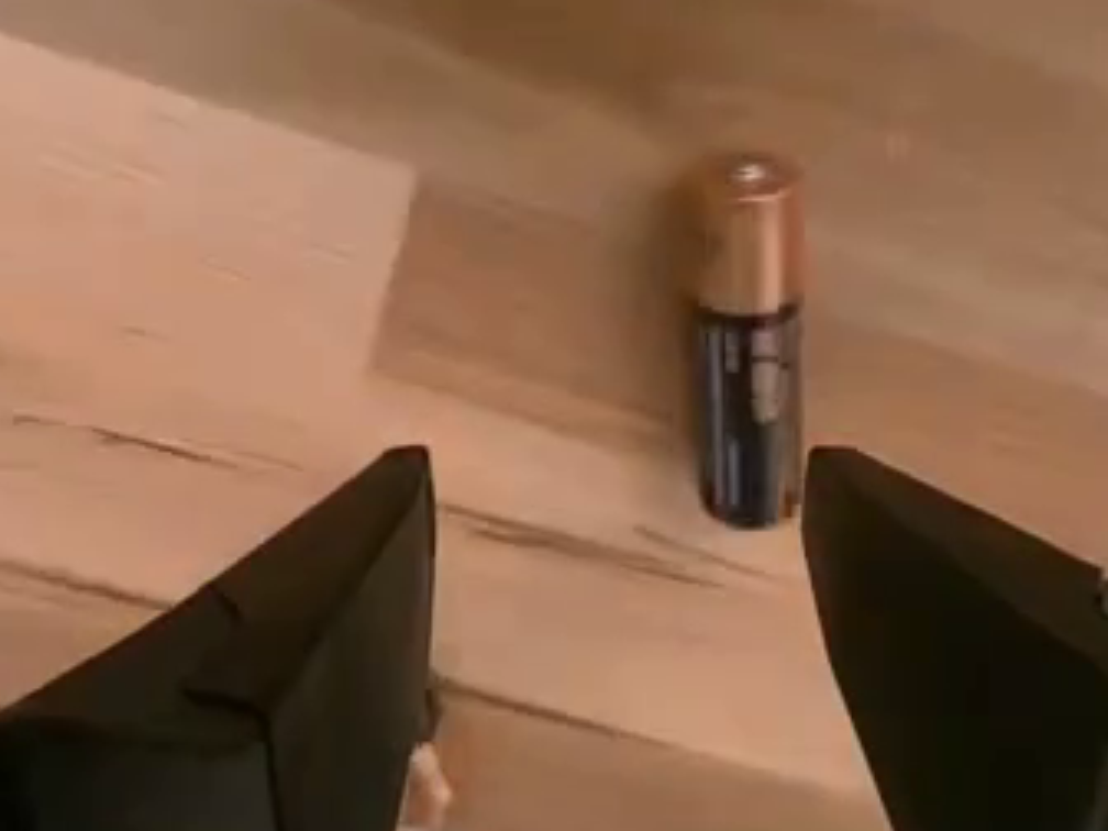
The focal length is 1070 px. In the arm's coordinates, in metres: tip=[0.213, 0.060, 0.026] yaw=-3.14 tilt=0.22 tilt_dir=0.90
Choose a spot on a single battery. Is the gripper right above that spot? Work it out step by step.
Single battery: pixel (740, 384)
Where the gripper would land: (655, 304)
Gap right in the image ≈ 0.012 m
Gap up in the image ≈ -0.007 m
Image right, in the arm's axes = (cos(yaw), sin(yaw)) = (cos(-3.14), sin(-3.14)) = (-1.000, -0.002)
Image up, in the arm's axes = (-sin(yaw), cos(yaw)) = (0.002, -1.000)
Move = gap right × image right + gap up × image up = 0.012 × (-1.000, -0.002) + (-0.007) × (0.002, -1.000) = (-0.012, 0.007) m
Target = tip + move = (0.213, 0.060) + (-0.012, 0.007) = (0.201, 0.067) m
Length of the move = √((-0.012)² + 0.007²) = 0.014 m
Lined up (within 0.02 m)? 0.014 < 0.02, so yes
